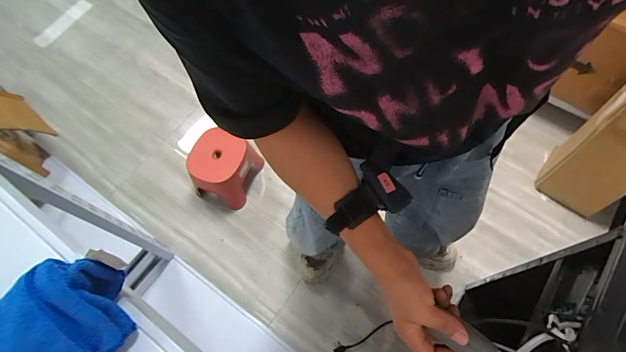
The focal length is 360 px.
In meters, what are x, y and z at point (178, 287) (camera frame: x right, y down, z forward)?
(-0.422, 0.350, 1.127)

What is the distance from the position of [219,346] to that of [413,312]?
2.981ft

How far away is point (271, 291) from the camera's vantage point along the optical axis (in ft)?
4.008

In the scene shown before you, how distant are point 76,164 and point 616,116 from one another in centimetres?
172.1

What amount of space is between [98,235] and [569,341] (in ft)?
3.261

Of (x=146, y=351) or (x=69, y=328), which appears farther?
(x=146, y=351)

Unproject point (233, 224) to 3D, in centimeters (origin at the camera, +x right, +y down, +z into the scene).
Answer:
(-29.0, 17.6, 130.8)

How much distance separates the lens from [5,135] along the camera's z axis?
1.135 m

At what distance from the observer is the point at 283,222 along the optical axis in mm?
1258

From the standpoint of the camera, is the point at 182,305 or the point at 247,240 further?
the point at 247,240

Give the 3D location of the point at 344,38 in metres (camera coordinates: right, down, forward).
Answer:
(0.022, -0.097, 0.254)

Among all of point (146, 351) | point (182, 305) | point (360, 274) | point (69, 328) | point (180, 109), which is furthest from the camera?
point (180, 109)

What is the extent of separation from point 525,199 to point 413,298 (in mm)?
1164

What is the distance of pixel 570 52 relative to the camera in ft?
0.848

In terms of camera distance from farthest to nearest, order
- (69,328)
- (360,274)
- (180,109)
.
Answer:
(180,109), (360,274), (69,328)

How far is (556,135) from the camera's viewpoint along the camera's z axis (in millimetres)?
1365

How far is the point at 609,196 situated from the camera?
1100mm

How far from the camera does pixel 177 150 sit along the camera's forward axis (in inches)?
56.15

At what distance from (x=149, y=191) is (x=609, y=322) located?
52.54 inches

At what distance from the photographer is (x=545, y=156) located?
1374 millimetres

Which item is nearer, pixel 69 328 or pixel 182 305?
pixel 69 328

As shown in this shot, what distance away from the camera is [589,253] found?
650 mm

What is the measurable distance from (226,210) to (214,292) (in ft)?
0.962
